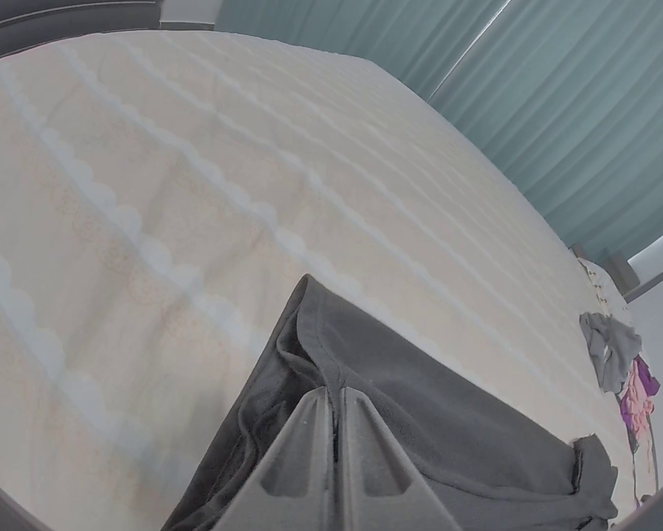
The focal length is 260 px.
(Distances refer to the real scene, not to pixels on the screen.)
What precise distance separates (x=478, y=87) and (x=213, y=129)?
1.558 m

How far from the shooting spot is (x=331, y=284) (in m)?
0.195

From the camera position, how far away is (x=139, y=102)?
19.4 cm

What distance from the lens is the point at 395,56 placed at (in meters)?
1.251

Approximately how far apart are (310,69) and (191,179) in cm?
48.7

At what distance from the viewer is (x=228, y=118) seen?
0.798 ft

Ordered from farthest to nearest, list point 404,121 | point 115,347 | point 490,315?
point 404,121 → point 490,315 → point 115,347

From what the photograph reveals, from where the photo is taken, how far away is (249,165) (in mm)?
216

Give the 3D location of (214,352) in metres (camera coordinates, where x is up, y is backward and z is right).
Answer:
(-0.046, -0.129, -0.062)

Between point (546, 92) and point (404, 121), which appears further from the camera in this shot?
point (546, 92)

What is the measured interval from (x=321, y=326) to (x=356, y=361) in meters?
0.030

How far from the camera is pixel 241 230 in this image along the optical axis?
179 millimetres

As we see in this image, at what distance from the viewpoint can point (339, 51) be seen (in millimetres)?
1367

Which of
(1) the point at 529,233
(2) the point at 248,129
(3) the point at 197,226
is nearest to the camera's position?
(3) the point at 197,226

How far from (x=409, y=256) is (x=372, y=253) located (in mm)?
52

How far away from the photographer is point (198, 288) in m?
0.142

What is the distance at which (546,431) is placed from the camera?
0.207 meters

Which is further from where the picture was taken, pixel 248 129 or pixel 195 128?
pixel 248 129

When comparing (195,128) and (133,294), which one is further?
(195,128)

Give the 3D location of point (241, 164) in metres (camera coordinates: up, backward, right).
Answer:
(0.086, -0.212, -0.078)

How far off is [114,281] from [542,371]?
461 millimetres

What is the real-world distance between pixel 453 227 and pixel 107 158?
405 mm

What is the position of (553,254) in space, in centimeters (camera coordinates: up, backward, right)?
(3.3, -71.3, 73.9)
